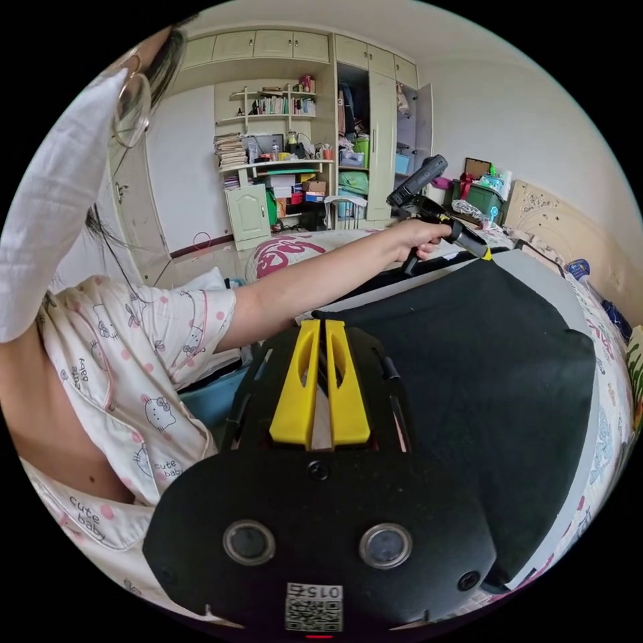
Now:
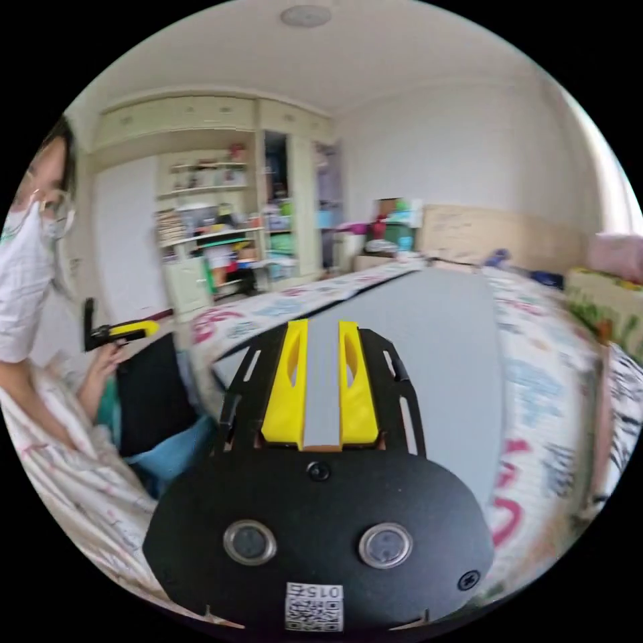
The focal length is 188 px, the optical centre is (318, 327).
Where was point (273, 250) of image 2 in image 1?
[345, 186]
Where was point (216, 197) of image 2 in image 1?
[284, 125]
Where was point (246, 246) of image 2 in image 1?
[313, 178]
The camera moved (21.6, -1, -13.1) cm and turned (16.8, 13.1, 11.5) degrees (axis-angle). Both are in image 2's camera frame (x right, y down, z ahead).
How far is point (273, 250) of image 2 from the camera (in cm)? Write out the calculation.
Same point in image 1: (345, 186)
Lens distortion: too large to triangulate
Depth by eye ≈ 347.8 cm
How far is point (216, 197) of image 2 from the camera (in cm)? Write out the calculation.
Same point in image 1: (284, 125)
Lens distortion: too large to triangulate
Depth by eye ≈ 292.8 cm
